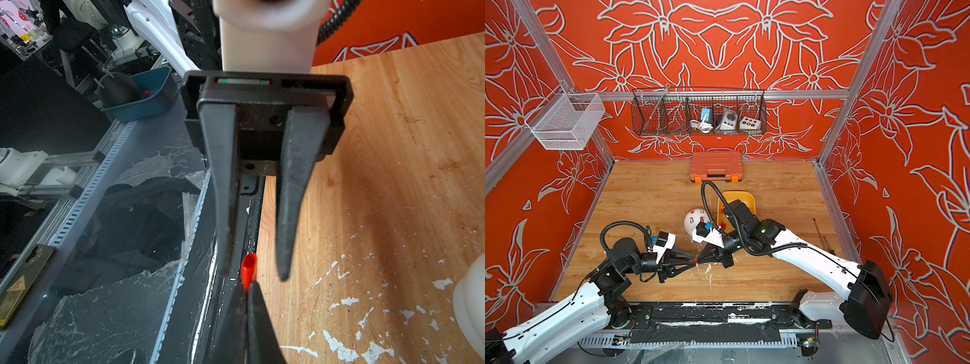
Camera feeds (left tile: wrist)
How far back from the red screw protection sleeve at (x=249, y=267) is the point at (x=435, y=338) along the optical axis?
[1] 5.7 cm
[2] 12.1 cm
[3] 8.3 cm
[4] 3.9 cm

2

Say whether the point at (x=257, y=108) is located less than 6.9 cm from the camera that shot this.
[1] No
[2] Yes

1

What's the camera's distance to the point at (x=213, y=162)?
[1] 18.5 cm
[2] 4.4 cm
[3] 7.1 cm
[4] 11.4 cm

4

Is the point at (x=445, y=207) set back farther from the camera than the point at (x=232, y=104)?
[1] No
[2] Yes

2

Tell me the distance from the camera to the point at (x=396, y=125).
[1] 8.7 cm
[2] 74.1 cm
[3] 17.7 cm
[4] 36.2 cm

4

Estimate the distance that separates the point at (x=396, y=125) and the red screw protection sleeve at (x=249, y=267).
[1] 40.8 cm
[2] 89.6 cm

1

